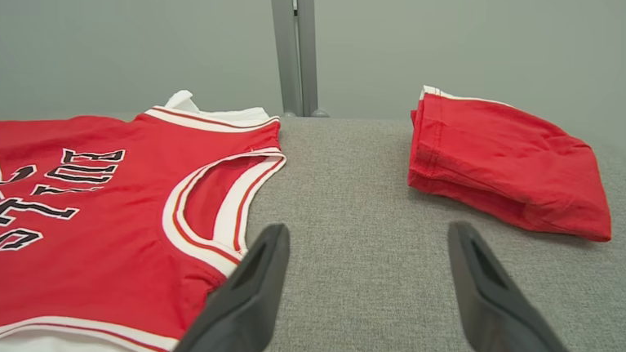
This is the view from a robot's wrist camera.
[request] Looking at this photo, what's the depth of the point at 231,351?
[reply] 72 mm
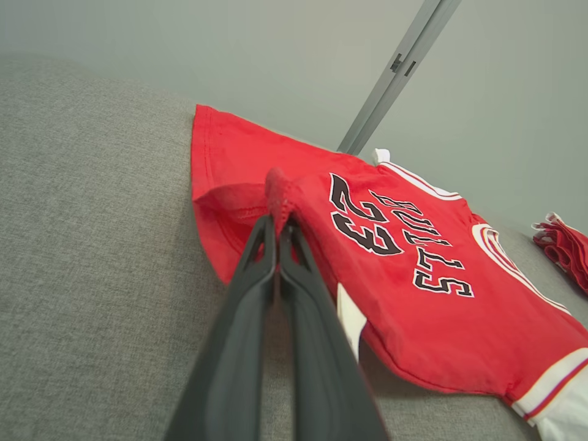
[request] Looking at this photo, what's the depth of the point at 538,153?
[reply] 827 mm
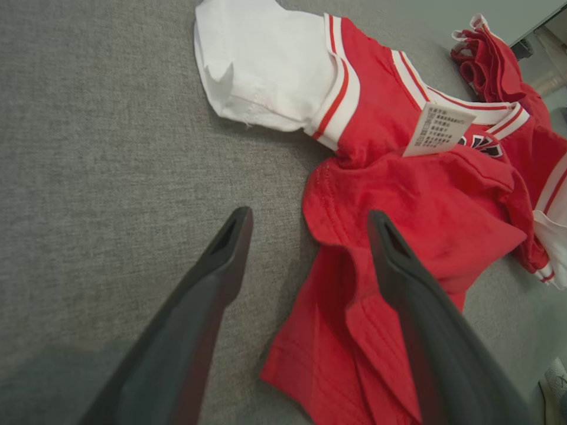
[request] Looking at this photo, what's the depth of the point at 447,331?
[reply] 61 mm
